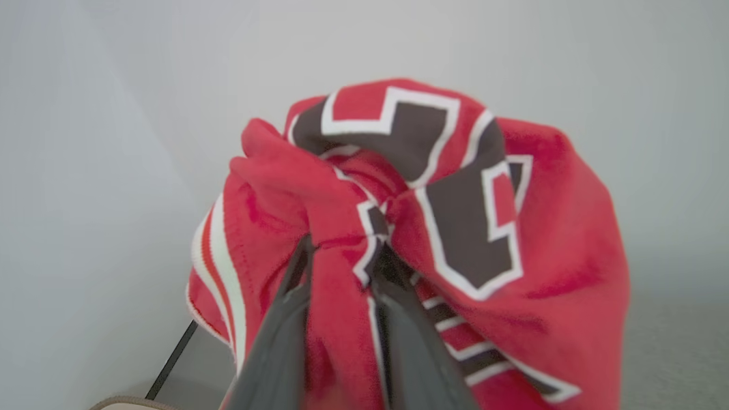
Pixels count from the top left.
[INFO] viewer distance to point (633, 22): 29.2 cm.
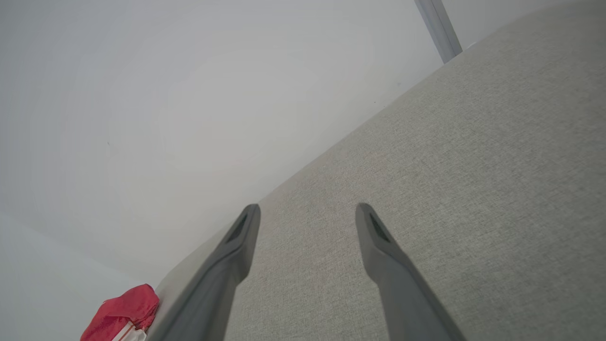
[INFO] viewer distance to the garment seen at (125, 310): 45.2 cm.
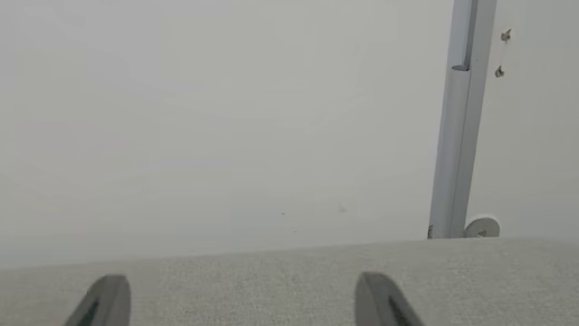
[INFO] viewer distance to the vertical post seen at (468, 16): 58.7 cm.
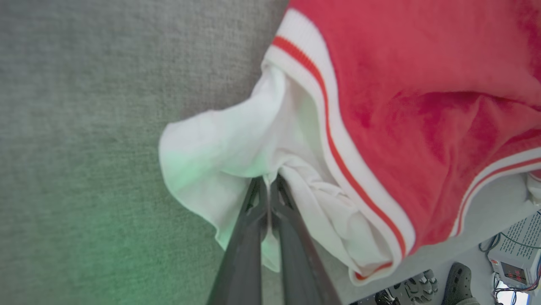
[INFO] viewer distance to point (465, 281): 69.6 cm.
